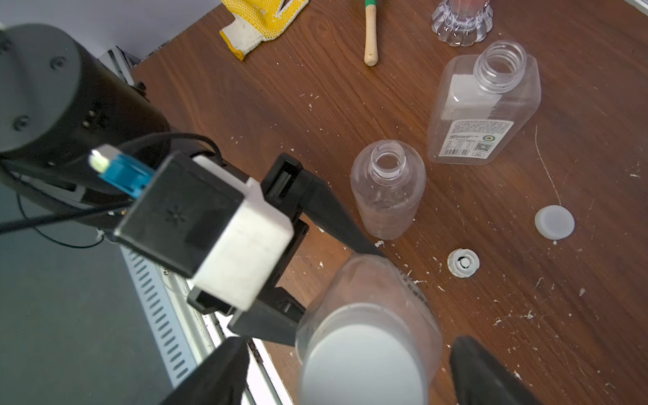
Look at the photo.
Depth comparison of the slim bottle seen at (387, 192) and the flat white cap seen at (553, 222): the farther is the flat white cap.
In camera coordinates, the square labelled bottle seen at (482, 107) has a depth of twenty-six centimetres.
In camera coordinates, the spot at (158, 35) has a depth of fifty-seven centimetres.
Between the spot at (117, 298) and the spot at (513, 194), the lens is nearest to the spot at (513, 194).
The ribbed nozzle cap seen at (463, 262) appears at a camera distance of thirty-three centimetres.
Out of the spot at (333, 75) and the spot at (534, 129), closest to the camera is the spot at (534, 129).
